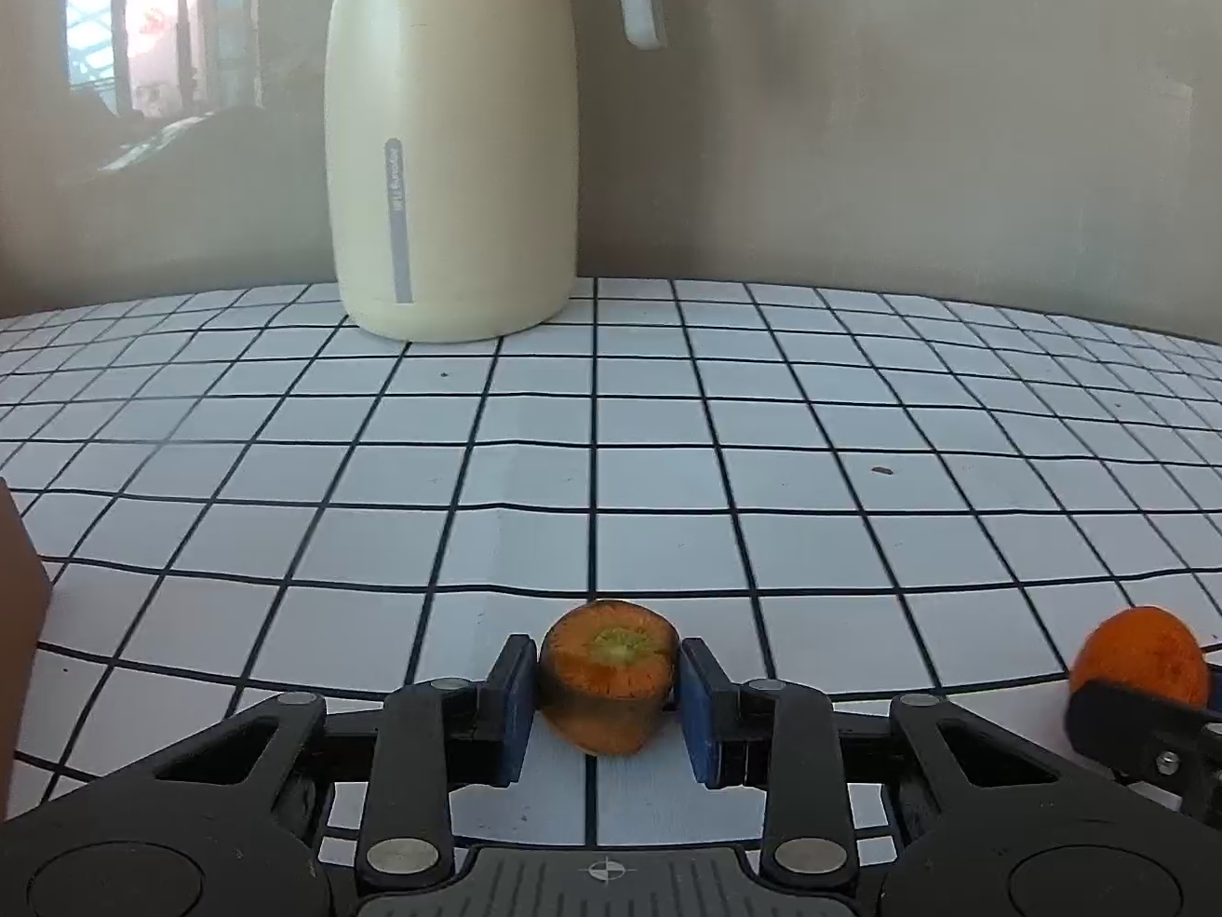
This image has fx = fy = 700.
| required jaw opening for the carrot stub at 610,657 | 1.1in |
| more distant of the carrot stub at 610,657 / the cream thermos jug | The cream thermos jug |
